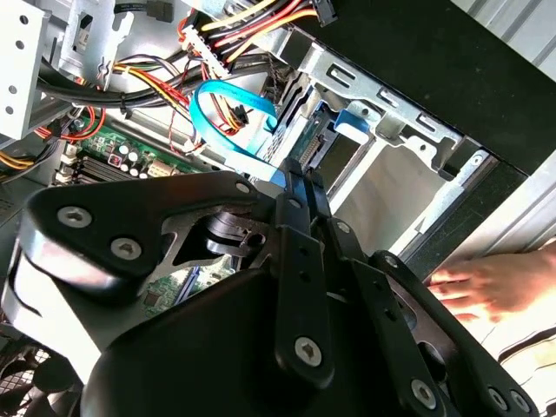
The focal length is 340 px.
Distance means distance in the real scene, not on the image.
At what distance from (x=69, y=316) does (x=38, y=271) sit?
1.1cm

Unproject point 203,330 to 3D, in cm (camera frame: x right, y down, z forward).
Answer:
(-1.5, 2.5, 6.8)

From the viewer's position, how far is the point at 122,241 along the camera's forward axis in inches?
2.80

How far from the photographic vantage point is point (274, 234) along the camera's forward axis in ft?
0.339

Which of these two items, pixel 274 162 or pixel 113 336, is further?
pixel 274 162

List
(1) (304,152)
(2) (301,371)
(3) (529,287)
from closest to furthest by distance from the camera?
(2) (301,371), (1) (304,152), (3) (529,287)

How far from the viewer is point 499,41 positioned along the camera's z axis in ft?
0.430

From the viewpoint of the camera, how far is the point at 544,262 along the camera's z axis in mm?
400

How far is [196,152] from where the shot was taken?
317 mm

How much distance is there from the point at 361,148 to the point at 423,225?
0.053 m

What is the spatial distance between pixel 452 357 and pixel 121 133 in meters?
0.312

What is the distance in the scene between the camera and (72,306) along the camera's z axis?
2.56 inches

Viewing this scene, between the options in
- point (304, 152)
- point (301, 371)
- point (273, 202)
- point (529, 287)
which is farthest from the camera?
point (529, 287)

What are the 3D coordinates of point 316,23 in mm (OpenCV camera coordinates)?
(15, -68, 126)

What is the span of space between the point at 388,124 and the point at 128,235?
139 millimetres

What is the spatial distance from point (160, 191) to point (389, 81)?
100 millimetres

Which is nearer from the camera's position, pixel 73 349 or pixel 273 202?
pixel 73 349

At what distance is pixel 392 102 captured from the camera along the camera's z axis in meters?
0.147

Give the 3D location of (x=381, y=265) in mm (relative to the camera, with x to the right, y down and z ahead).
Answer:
(36, 20, 119)

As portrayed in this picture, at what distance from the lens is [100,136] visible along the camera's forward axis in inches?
12.05

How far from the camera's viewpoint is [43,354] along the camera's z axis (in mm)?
345

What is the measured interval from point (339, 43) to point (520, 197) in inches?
13.72
